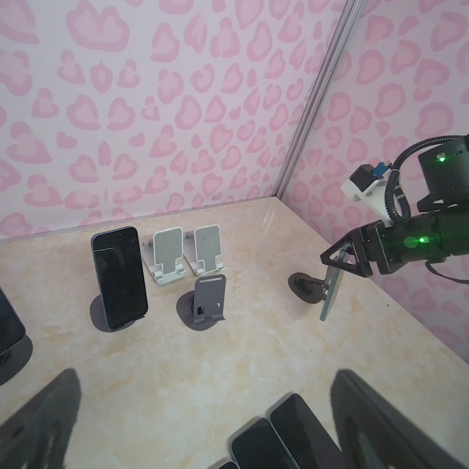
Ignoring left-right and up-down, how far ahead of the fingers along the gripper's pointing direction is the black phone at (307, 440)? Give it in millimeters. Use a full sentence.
Along where the gripper points, the separation between its tips and the black phone at (307, 440) is 153 mm.
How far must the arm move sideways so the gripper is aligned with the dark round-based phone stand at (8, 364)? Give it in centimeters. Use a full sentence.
To be in line with the dark round-based phone stand at (8, 364), the fingertips should slide 28.0 cm to the left.
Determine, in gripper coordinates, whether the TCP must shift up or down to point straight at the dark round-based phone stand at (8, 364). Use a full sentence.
To aim directly at the dark round-based phone stand at (8, 364), the end effector must shift, in its own frame, down.
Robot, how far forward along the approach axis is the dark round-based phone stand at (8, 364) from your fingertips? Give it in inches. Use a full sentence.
The forward distance from the fingertips along the approach axis to the dark round-based phone stand at (8, 364) is 8.0 in.
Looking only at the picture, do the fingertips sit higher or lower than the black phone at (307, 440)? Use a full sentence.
In the picture, the fingertips appear higher than the black phone at (307, 440).
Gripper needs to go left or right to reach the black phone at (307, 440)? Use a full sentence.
Aligning the TCP with the black phone at (307, 440) requires a shift to the right.
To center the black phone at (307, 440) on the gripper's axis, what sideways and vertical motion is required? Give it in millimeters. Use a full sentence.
Aligning the claw with the black phone at (307, 440) in the gripper's frame takes 152 mm to the right and 335 mm down.
